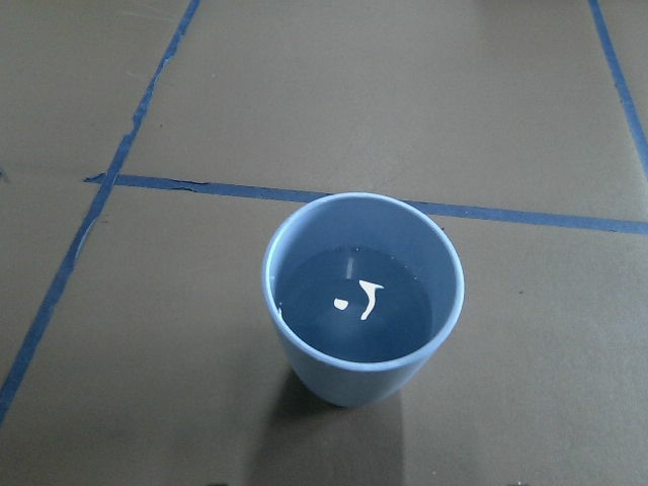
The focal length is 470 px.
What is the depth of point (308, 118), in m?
0.378
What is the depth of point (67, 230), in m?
0.316
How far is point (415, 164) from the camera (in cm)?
35.2
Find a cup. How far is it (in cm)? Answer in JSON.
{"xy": [362, 275], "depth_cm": 24.9}
